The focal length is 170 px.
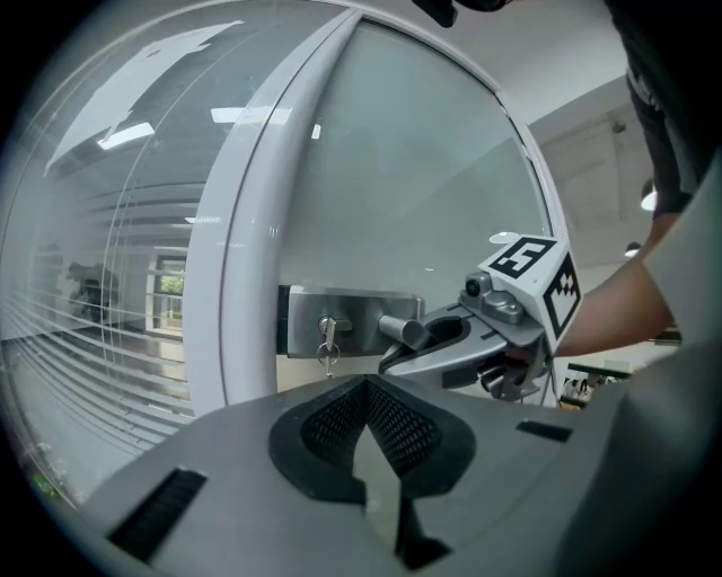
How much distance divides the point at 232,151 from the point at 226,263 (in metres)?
0.110

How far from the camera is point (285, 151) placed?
0.428ft

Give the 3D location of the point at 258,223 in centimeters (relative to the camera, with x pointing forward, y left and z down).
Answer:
(12.2, 8.5, -5.4)

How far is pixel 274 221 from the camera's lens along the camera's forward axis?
0.430 ft

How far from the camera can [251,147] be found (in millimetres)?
110

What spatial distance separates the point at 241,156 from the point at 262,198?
57 mm

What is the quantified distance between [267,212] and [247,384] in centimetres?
14.4

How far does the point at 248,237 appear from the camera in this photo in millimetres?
121

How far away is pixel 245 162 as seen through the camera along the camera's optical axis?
11.7 cm

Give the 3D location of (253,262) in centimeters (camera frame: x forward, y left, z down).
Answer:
(11.8, 8.4, -2.1)

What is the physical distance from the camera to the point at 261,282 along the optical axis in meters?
0.121

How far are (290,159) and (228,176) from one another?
0.060 meters

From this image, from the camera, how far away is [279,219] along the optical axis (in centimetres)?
13.4

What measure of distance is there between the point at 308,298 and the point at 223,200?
0.389ft

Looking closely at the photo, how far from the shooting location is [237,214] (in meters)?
0.115

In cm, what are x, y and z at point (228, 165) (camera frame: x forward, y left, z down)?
(11.2, 12.4, -11.5)

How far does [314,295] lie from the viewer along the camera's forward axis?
0.159m
